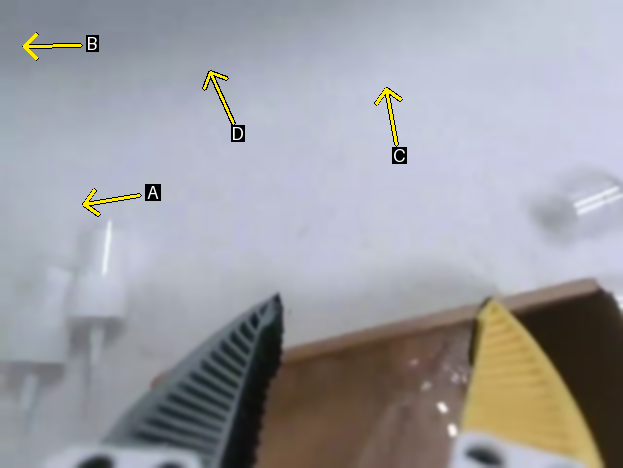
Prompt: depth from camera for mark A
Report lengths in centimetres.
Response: 20.9 cm

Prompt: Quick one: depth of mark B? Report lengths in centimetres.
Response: 23.3 cm

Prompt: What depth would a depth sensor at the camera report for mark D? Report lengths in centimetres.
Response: 23.7 cm

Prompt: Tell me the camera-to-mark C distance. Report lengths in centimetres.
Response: 24.1 cm

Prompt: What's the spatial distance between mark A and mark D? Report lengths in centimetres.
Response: 9.4 cm

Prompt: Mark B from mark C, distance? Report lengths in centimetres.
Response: 19.5 cm

